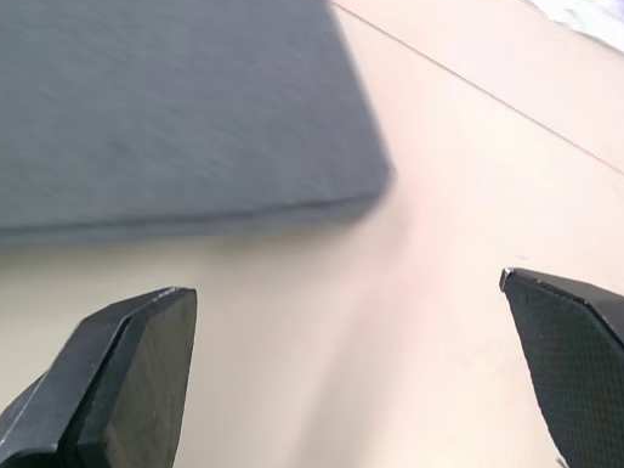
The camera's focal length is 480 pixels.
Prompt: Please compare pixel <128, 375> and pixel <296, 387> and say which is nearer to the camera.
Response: pixel <128, 375>

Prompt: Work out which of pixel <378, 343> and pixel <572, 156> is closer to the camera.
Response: pixel <378, 343>

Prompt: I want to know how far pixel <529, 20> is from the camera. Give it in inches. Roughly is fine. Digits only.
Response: 14

